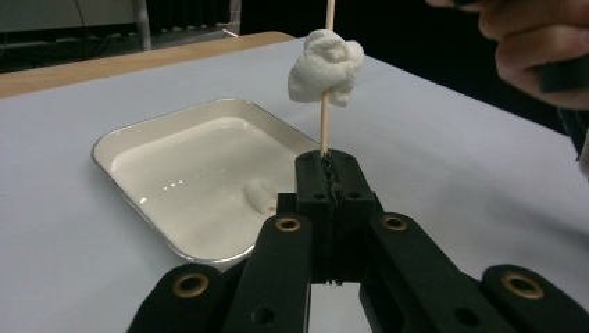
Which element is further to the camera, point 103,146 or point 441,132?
point 441,132

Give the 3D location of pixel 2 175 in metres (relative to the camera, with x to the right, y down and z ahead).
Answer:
(-0.203, 0.006, 0.208)

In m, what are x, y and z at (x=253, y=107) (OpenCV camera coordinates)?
(-0.041, -0.059, 0.300)

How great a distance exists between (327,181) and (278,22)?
1215mm

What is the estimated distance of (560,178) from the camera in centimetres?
33.2

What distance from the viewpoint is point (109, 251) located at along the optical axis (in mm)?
178

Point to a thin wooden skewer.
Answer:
(322, 121)

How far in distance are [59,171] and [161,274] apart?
121 mm

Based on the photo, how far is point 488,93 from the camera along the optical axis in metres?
0.700

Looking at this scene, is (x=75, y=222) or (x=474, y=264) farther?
(x=474, y=264)

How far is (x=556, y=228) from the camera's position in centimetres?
26.5

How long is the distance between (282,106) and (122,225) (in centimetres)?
21.4

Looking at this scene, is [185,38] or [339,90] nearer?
[339,90]

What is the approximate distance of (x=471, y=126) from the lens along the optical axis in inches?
15.55

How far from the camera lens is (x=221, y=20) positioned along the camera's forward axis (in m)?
2.230

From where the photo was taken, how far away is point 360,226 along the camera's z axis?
80 millimetres

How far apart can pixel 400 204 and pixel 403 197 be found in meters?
0.010

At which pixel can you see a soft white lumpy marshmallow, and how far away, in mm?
(324, 67), 127 mm

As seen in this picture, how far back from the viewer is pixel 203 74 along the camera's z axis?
0.377 meters
